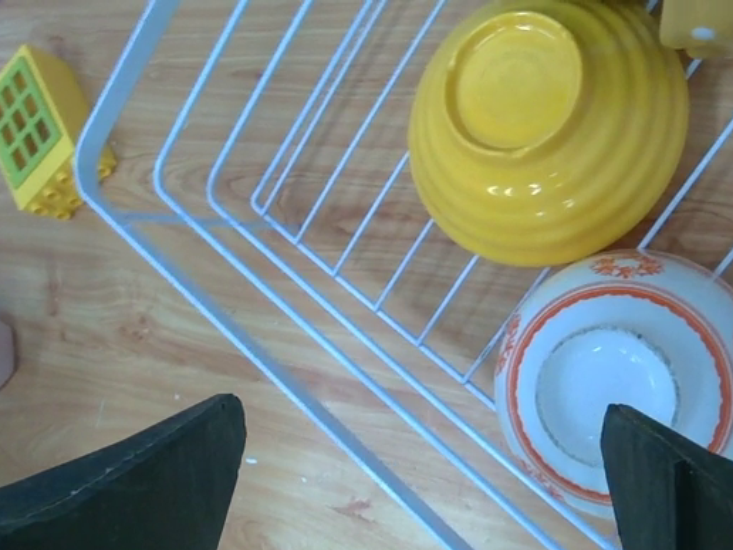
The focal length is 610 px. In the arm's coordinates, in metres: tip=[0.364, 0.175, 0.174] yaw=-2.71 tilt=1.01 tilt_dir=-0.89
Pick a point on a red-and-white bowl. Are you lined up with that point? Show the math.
Red-and-white bowl: at (638, 377)
Going straight down, the gripper lands at: (518, 402)
Error right in the picture ≈ 0.045 m
Error up in the picture ≈ 0.009 m
Picture right, in the arm's axes = (cos(yaw), sin(yaw)) = (cos(-2.71), sin(-2.71)) = (-0.908, -0.418)
Picture up, in the arm's axes = (-sin(yaw), cos(yaw)) = (0.418, -0.908)
Move = error right × picture right + error up × picture up = 0.045 × (-0.908, -0.418) + 0.009 × (0.418, -0.908) = (-0.037, -0.027) m
Target = tip + move = (0.364, 0.175) + (-0.037, -0.027) = (0.327, 0.148) m
Distance to move = √((-0.037)² + (-0.027)²) = 0.046 m
Lined up (within 0.02 m)? 0.046 ≥ 0.02, so no
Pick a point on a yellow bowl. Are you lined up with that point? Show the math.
Yellow bowl: at (549, 127)
Going straight down, the gripper lands at: (518, 402)
Error right in the picture ≈ 0.016 m
Error up in the picture ≈ 0.102 m
Picture right, in the arm's axes = (cos(yaw), sin(yaw)) = (cos(-2.71), sin(-2.71)) = (-0.908, -0.418)
Picture up, in the arm's axes = (-sin(yaw), cos(yaw)) = (0.418, -0.908)
Move = error right × picture right + error up × picture up = 0.016 × (-0.908, -0.418) + 0.102 × (0.418, -0.908) = (0.028, -0.099) m
Target = tip + move = (0.364, 0.175) + (0.028, -0.099) = (0.392, 0.076) m
Distance to move = √(0.028² + (-0.099)²) = 0.103 m
Lined up (within 0.02 m)? 0.103 ≥ 0.02, so no
